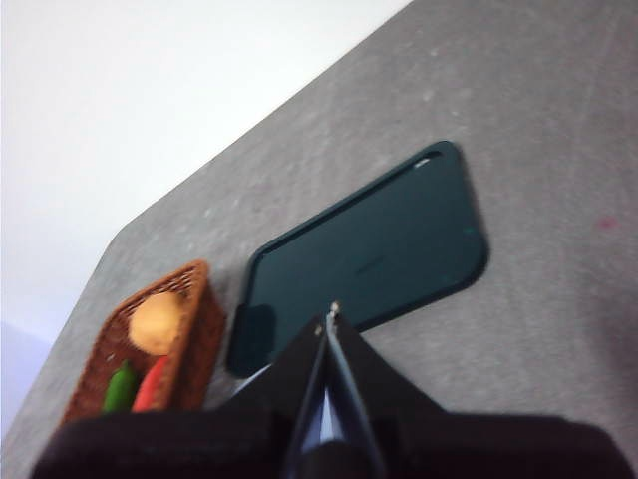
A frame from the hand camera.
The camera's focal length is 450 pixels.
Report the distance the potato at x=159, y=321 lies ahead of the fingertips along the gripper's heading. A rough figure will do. 11 in.
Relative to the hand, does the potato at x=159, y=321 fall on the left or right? Left.
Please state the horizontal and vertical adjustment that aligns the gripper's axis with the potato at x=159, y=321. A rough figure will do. Left: 7 in / down: 7 in.
